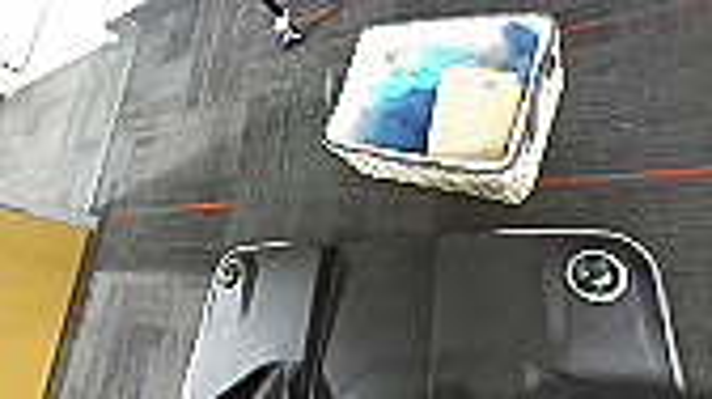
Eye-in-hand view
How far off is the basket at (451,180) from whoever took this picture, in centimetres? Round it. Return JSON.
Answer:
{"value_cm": 69}
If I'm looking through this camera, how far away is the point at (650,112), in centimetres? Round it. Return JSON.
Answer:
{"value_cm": 64}
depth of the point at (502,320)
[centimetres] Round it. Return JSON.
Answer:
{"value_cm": 43}
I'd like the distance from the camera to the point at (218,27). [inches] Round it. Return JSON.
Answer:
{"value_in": 56}
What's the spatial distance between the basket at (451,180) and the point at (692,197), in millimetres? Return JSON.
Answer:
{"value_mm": 371}
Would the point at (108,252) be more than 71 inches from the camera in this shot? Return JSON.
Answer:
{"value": false}
